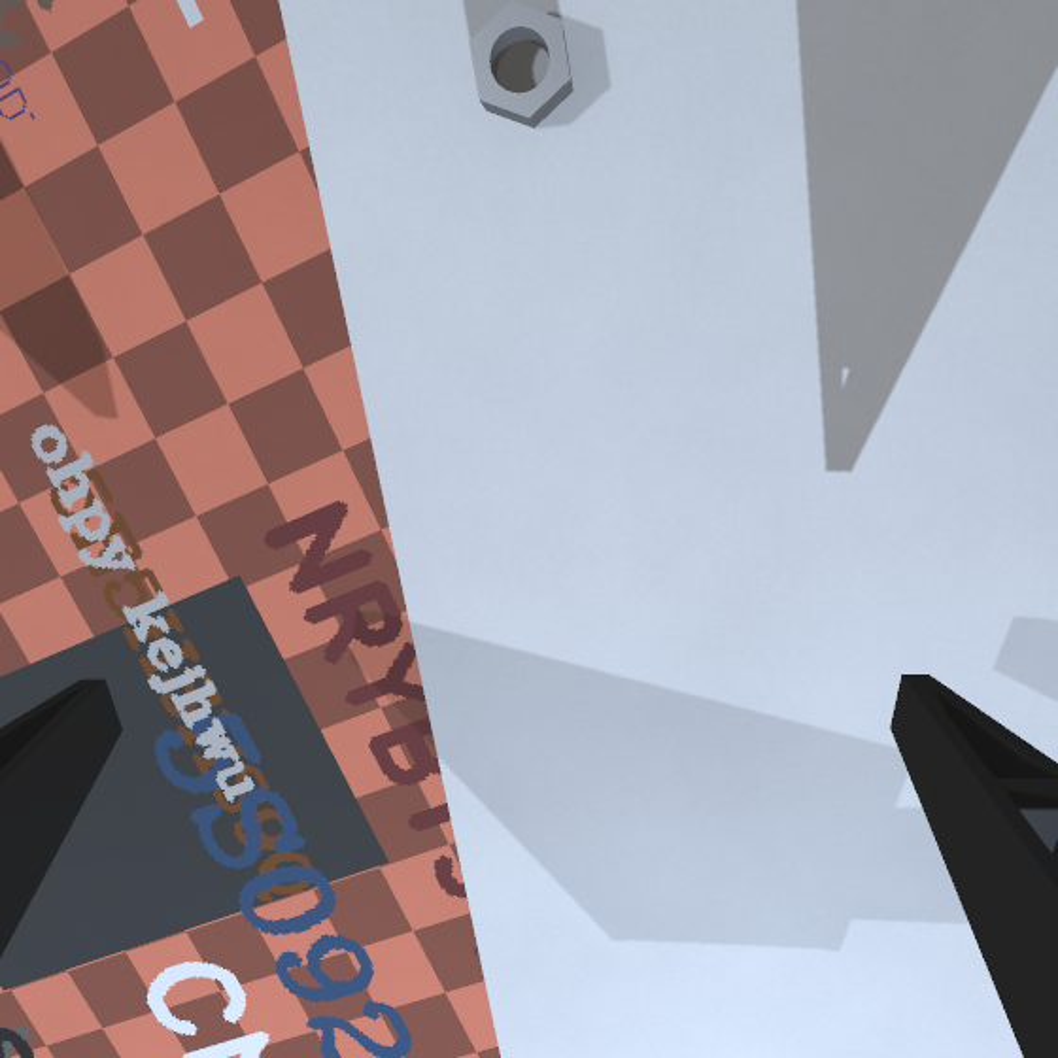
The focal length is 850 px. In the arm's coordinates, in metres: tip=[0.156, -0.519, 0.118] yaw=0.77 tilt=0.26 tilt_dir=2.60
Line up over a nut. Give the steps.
Nut: at (509, 36)
Spot straight below the gripper: (523, 622)
Offset right in the image ≈ 0.001 m
Offset up in the image ≈ 0.087 m
Image right, in the arm's axes = (cos(yaw), sin(yaw)) = (cos(0.77), sin(0.77)) = (0.718, 0.696)
Image up, in the arm's axes = (-sin(yaw), cos(yaw)) = (-0.696, 0.718)
Move = offset right × image right + offset up × image up = 0.001 × (0.718, 0.696) + 0.087 × (-0.696, 0.718) = (-0.060, 0.063) m
New position = tip + move = (0.156, -0.519) + (-0.060, 0.063) = (0.096, -0.456) m
Length of the move = √((-0.060)² + 0.063²) = 0.087 m
Lined up before the move (within 0.02 m)? 0.087 ≥ 0.02, so no
